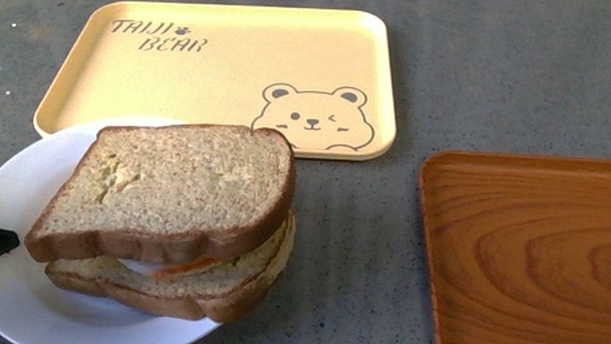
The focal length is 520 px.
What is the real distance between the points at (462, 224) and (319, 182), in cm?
11.6
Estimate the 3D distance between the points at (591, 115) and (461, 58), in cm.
13.6
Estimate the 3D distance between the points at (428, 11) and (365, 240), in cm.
35.8
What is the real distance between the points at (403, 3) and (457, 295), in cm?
40.0
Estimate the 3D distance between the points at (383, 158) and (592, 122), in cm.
20.7
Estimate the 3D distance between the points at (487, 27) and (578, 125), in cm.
16.8
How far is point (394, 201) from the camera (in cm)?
41.4
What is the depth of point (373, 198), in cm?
41.1
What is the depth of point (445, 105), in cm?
49.1
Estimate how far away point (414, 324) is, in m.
0.346
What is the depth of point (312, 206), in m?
0.407
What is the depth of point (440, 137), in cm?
46.1
